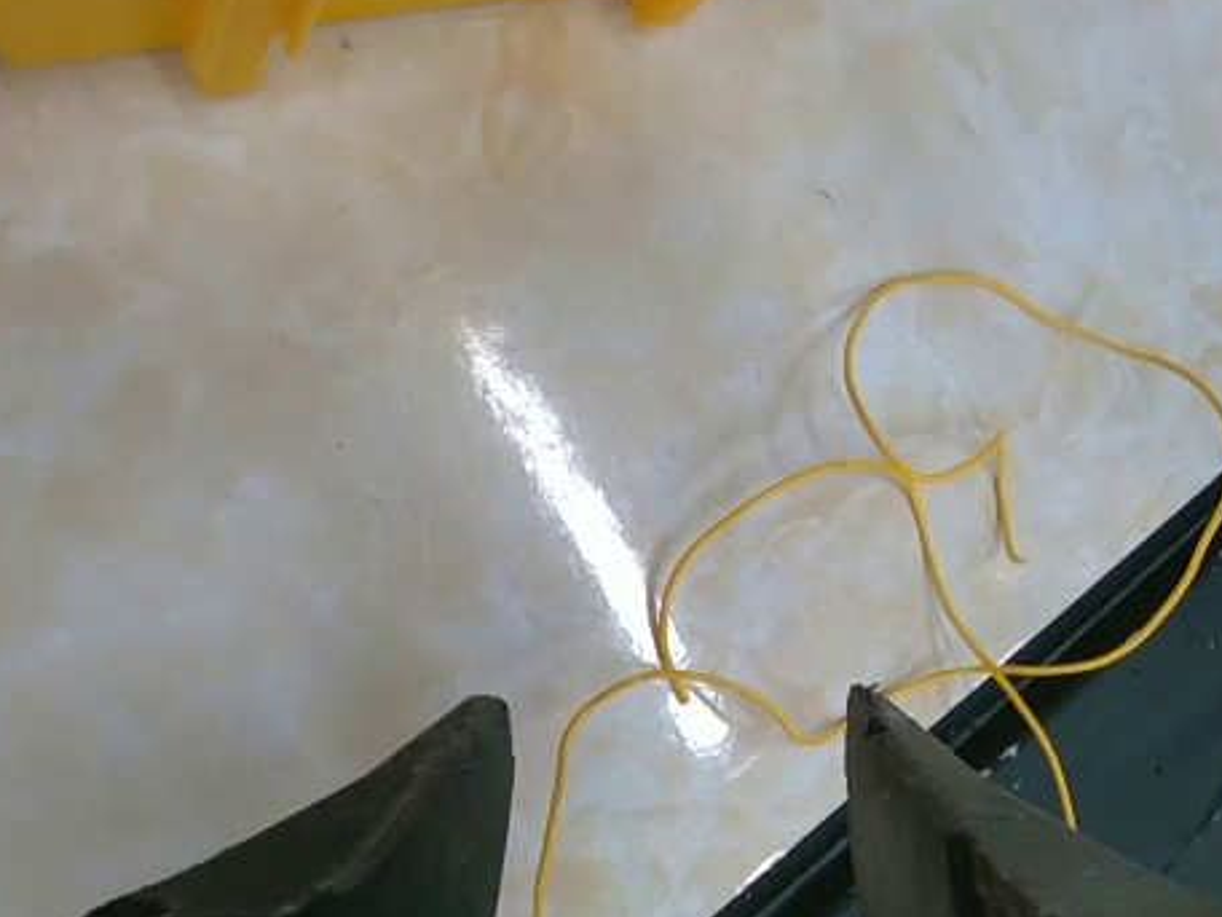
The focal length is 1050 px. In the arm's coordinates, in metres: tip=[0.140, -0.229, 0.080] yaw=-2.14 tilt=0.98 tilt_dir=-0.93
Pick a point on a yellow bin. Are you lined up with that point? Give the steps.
Yellow bin: pixel (44, 1)
Where the gripper would land if lowered straight down: (513, 686)
Error right in the picture ≈ -0.082 m
Error up in the picture ≈ 0.101 m
Picture right, in the arm's axes = (cos(yaw), sin(yaw)) = (cos(-2.14), sin(-2.14)) = (-0.539, -0.842)
Picture up, in the arm's axes = (-sin(yaw), cos(yaw)) = (0.842, -0.539)
Move = error right × picture right + error up × picture up = -0.082 × (-0.539, -0.842) + 0.101 × (0.842, -0.539) = (0.129, 0.015) m
New position = tip + move = (0.140, -0.229) + (0.129, 0.015) = (0.269, -0.214) m
Distance to move = √(0.129² + 0.015²) = 0.130 m
Lined up (within 0.02 m)? 0.130 ≥ 0.02, so no
